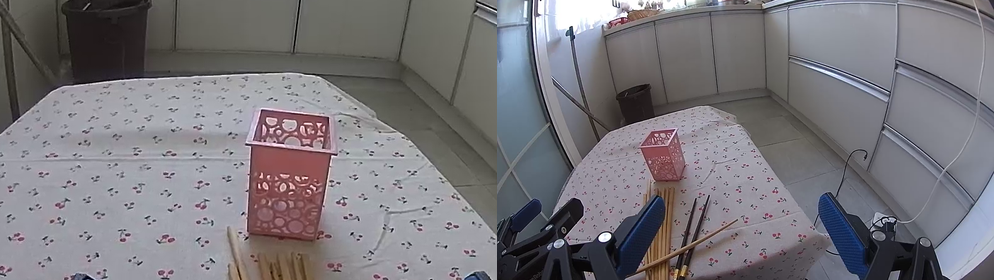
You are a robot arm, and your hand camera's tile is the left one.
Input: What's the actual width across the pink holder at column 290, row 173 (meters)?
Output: 0.068 m.
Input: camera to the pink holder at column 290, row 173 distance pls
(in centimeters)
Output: 37.7 cm.
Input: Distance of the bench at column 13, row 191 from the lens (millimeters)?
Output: 422 mm.
